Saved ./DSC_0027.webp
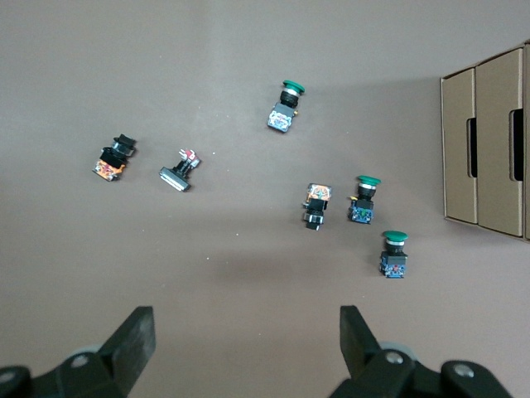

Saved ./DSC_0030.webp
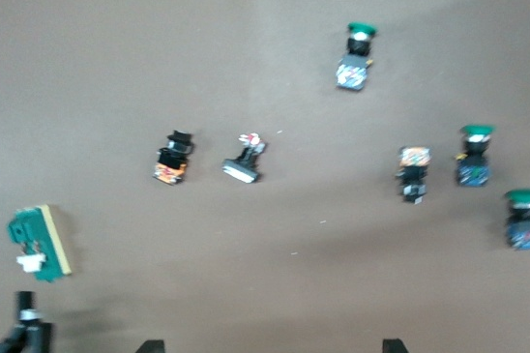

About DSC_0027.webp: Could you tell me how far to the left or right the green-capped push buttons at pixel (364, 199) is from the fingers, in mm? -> 181 millimeters to the right
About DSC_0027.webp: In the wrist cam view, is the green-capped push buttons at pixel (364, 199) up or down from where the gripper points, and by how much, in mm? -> 17 millimeters up
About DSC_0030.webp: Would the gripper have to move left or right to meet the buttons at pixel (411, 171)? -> right
